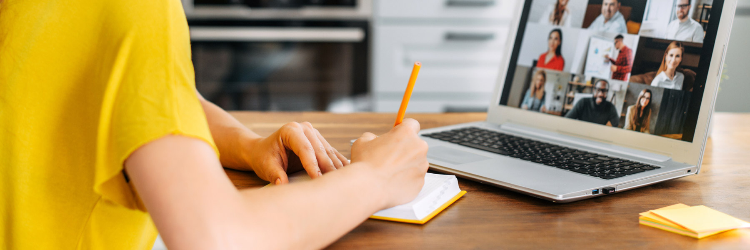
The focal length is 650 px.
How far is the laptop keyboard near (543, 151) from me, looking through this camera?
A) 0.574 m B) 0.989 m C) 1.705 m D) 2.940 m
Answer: B
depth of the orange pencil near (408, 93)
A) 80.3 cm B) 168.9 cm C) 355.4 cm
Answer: A
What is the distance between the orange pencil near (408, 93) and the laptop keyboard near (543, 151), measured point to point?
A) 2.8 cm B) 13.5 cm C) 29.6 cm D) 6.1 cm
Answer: C
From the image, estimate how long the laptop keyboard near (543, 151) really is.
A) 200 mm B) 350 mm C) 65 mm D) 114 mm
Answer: B
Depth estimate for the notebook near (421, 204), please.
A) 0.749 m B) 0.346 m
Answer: A
